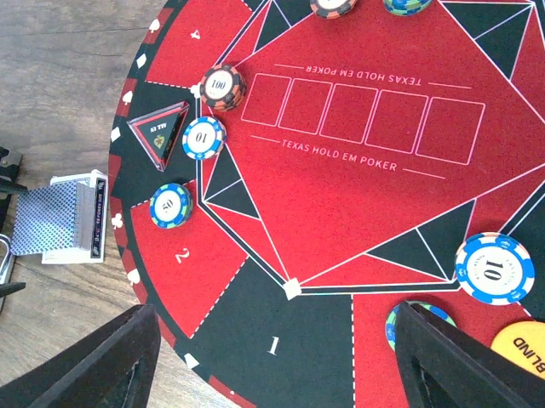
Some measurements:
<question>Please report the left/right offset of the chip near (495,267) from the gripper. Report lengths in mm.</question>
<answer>right 130 millimetres</answer>
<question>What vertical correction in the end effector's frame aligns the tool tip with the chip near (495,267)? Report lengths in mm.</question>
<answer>down 45 millimetres</answer>
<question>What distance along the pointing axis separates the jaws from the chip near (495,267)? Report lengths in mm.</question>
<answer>91 millimetres</answer>
